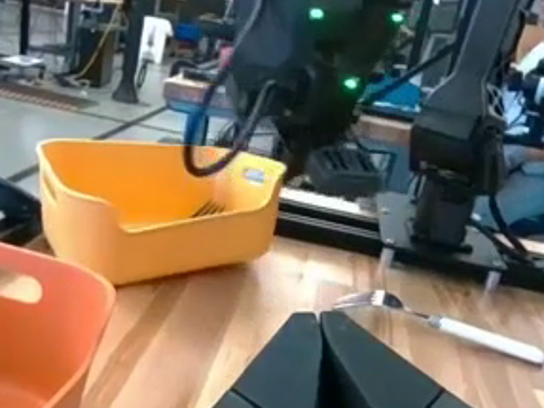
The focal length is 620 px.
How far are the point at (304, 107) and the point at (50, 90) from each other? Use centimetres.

~519.8 cm.

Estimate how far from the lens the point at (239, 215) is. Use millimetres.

~500 mm.

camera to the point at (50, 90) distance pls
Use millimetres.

~5223 mm.

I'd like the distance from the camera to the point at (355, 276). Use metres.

~0.574 m.

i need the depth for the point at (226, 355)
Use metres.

~0.402 m.

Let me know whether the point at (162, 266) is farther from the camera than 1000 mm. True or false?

False.

